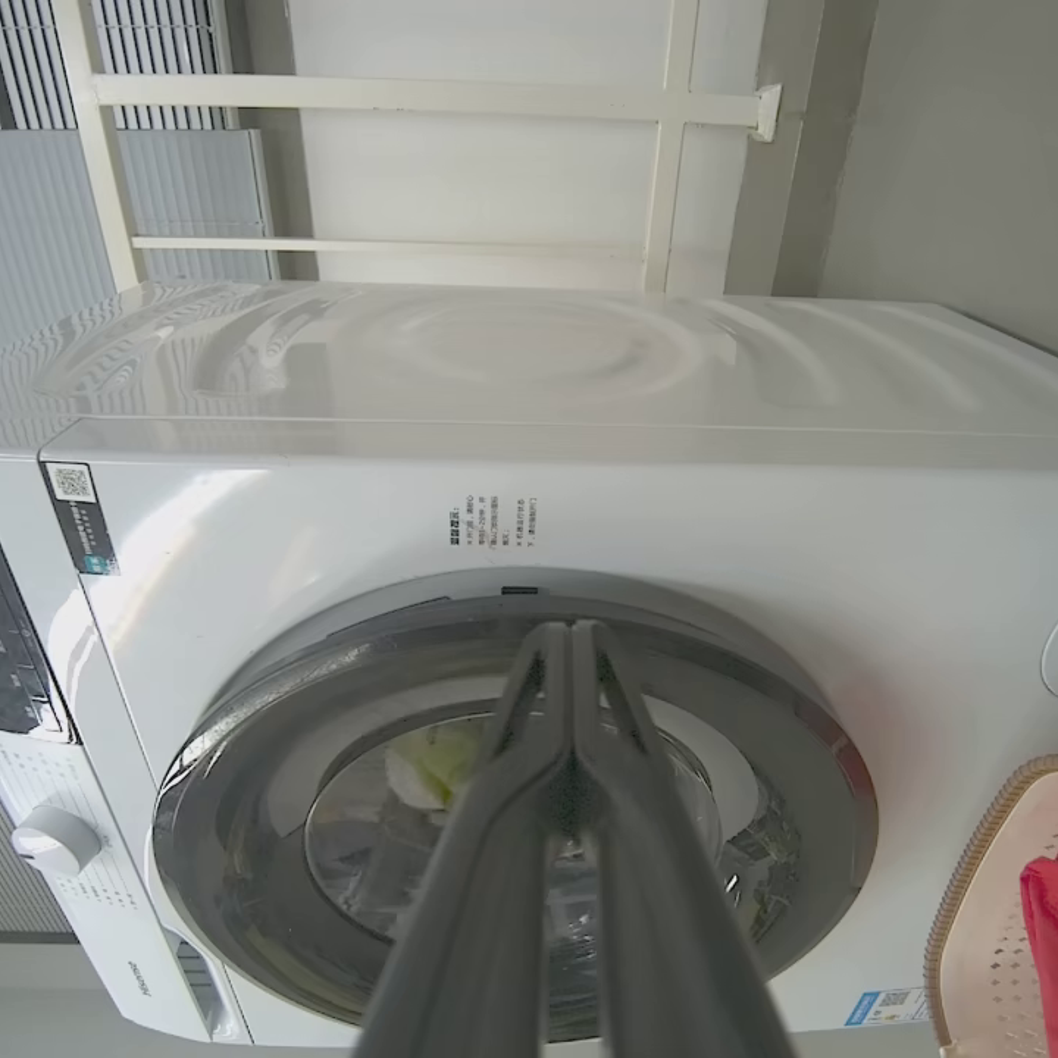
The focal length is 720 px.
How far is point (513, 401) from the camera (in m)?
0.396
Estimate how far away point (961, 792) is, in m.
0.473
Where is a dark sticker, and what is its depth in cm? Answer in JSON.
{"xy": [69, 475], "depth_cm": 34.6}
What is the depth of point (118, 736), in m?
0.437
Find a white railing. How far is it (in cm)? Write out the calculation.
Location: (670, 105)
Endpoints: (83, 145), (681, 145)
Apparent size = 681 - 83 = 598 px
True size ≈ 71.7 cm
Distance = focal length · true size / apparent size = 720 · 71.7 / 598 = 86.3 cm
